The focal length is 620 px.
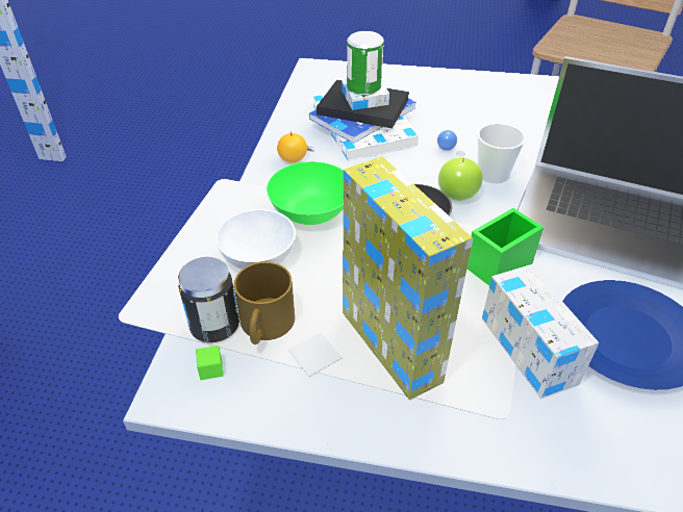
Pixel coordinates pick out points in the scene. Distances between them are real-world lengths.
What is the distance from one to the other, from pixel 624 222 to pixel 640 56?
5.090 ft

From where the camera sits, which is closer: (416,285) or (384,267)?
(416,285)

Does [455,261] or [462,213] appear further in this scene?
[462,213]

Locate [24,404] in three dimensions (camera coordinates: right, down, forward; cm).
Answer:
(-94.0, 44.0, 178.6)

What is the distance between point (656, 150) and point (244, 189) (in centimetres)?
77.4

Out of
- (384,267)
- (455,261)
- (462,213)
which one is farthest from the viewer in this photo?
(462,213)

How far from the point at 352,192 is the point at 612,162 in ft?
2.133

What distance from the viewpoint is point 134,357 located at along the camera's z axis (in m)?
1.912

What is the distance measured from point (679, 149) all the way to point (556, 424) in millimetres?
598

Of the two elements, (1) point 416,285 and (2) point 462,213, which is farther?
(2) point 462,213

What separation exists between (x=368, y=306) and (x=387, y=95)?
0.603 meters

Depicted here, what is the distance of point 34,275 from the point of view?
217.5 centimetres

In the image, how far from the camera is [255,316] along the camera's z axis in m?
0.883

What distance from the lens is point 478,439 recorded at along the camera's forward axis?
0.827m

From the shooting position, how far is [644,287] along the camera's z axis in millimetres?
1008

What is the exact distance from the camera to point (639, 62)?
2.336m

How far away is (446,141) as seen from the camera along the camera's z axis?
129.1cm

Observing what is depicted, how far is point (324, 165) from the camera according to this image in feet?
3.896

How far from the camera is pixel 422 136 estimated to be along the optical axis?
136.1 centimetres

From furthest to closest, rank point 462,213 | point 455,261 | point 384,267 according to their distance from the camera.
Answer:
1. point 462,213
2. point 384,267
3. point 455,261

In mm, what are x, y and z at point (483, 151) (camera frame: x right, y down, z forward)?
(272, -201, 1194)

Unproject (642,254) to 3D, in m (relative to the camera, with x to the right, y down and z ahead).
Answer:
(0.514, -0.003, 1.069)

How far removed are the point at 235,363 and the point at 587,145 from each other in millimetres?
781
